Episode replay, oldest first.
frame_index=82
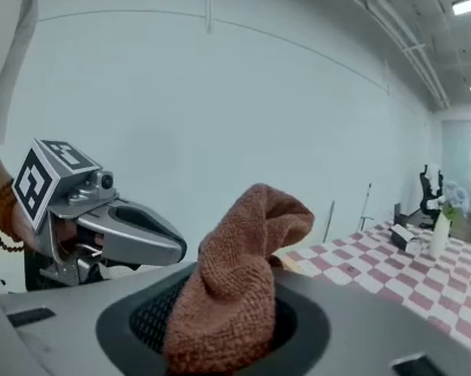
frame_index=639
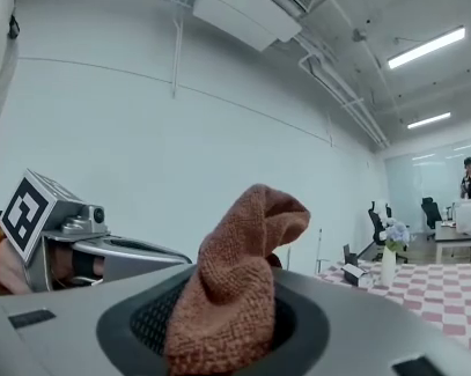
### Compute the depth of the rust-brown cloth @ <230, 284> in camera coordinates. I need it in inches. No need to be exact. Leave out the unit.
3

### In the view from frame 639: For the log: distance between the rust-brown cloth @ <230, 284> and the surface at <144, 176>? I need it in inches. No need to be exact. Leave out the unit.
42

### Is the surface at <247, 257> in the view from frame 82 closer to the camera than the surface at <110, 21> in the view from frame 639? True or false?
True

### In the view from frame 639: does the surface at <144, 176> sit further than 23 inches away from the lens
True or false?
True

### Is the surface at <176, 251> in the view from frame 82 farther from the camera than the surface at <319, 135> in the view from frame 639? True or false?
False

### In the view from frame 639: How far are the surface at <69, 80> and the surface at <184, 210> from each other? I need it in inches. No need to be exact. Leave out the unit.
46

